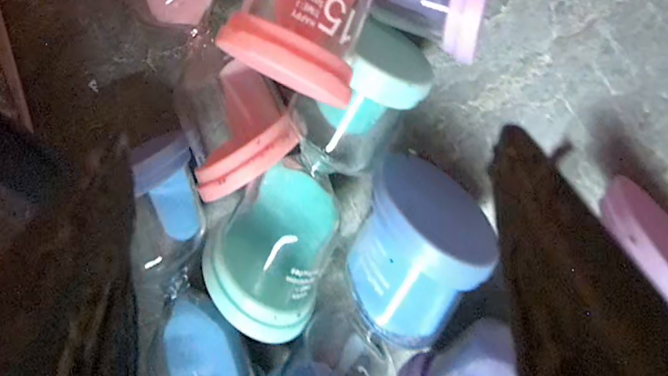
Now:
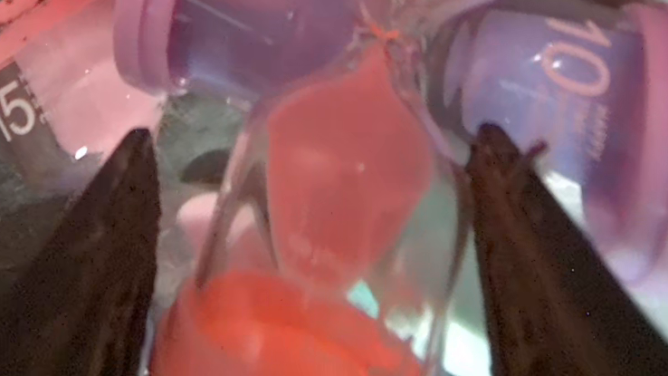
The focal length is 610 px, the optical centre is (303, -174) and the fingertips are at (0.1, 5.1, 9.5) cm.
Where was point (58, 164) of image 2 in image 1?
[159, 7]
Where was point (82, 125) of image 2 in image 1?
out of view
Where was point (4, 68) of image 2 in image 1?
out of view
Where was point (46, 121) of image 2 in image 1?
out of view
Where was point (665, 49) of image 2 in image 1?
out of view
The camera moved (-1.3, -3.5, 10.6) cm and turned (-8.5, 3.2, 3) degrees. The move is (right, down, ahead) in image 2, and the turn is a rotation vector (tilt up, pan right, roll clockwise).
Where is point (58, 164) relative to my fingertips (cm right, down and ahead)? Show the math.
In image 1: (159, 7)
Lens distortion: small
Without the rotation = (159, 7) rotated by (8.5, -3.2, -3) degrees = (135, -78)
Disparity in y = -78 - 164 = -242 px
Pixels from centre = -78 - (-174) = 96 px
Depth = (focal length * move down - pixels from centre * move ahead) / disparity = (610 * (-3.5) - 96 * 10.6) / (-242) = (-2135 - 1017.6) / (-242) = -3152.6 / (-242) = 13.0 cm
Right of the camera ≈ -5.3 cm
Down from the camera ≈ 6.7 cm
From the fingertips = (right, down, depth) - fingertips = (-5.3, 6.7, 13.0) - (0.1, 5.1, 9.5) = (-5.4, 1.6, 3.5) cm
Between the fingers? no
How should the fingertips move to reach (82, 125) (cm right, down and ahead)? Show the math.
In image 1: out of view, so can't triangulate
Estimated depth ≈ 13.1 cm
Right of the camera ≈ -4.7 cm
Down from the camera ≈ 6.0 cm
From the fingertips = (right, down, depth) - fingertips = (-4.7, 6.0, 13.1) - (0.1, 5.1, 9.5) = (-4.8, 0.9, 3.6) cm
Between the fingers? no
